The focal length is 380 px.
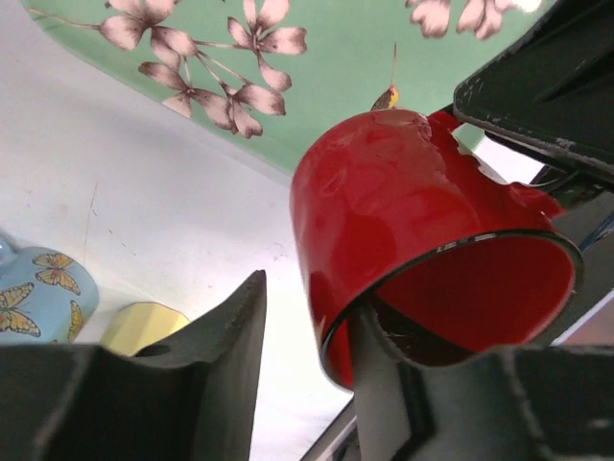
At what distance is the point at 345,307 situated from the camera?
104mm

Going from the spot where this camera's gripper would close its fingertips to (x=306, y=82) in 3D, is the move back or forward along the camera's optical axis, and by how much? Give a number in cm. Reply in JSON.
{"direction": "forward", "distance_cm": 10.6}

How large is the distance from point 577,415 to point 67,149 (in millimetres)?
332

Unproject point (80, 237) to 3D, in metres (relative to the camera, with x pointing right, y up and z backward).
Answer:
(-0.196, -0.004, -0.317)

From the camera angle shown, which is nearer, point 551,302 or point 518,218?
point 518,218

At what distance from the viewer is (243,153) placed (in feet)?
0.927

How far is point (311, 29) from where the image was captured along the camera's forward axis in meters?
0.239

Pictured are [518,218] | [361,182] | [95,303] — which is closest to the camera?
[518,218]

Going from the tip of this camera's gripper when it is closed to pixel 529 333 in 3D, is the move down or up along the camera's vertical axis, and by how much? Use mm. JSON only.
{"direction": "down", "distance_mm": 20}

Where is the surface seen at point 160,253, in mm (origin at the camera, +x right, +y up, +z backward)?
(-130, -17, -326)

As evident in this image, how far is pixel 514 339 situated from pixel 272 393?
331 mm

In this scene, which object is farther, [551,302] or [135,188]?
[135,188]

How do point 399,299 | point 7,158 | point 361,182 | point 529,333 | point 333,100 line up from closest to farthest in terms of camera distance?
point 361,182
point 529,333
point 399,299
point 333,100
point 7,158

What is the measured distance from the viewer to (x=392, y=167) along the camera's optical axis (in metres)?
0.118

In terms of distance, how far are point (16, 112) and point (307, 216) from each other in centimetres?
26.2

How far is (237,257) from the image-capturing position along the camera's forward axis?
12.93 inches

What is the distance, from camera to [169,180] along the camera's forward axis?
0.293 meters

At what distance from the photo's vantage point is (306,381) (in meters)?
0.409

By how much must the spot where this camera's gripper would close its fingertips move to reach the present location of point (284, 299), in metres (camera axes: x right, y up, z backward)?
(-0.022, -0.044, -0.202)

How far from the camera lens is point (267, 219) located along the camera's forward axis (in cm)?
31.0

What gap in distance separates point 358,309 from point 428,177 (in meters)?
0.044

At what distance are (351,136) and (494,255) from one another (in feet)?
0.251

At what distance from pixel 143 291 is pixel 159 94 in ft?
0.605

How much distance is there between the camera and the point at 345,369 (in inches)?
5.39

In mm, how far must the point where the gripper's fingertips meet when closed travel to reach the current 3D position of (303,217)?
27

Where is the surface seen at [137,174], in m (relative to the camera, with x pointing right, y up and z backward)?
(-0.134, 0.046, -0.290)
